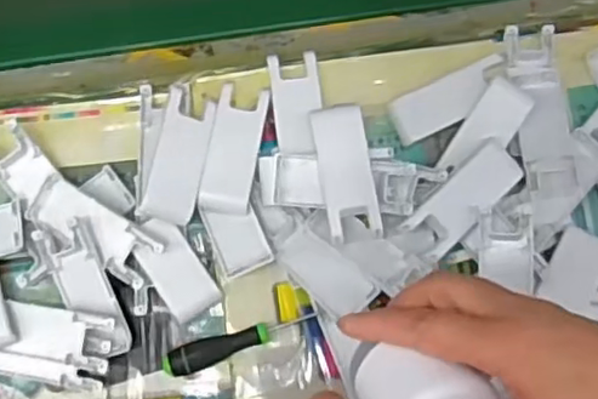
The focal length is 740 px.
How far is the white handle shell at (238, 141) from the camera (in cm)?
57.4
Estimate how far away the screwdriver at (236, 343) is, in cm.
55.2
